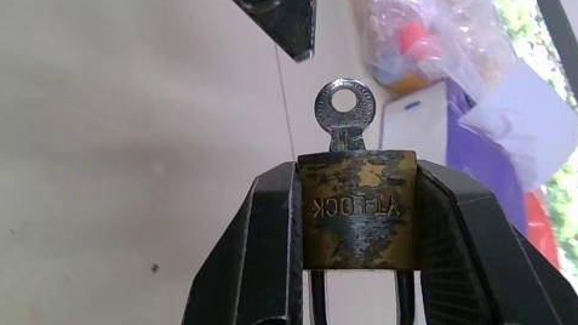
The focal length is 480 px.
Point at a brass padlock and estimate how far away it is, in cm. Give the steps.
Pixel: (358, 193)
Edge pixels: (357, 150), (359, 268)
Apparent size = sqrt((359 - 357)^2 + (268 - 150)^2) = 118 px
Physical size: about 2.2 cm
Depth = focal length * physical size / apparent size = 480 * 2.2 / 118 = 8.9 cm
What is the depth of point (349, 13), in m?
0.463
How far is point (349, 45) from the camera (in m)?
0.450
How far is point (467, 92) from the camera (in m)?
0.431
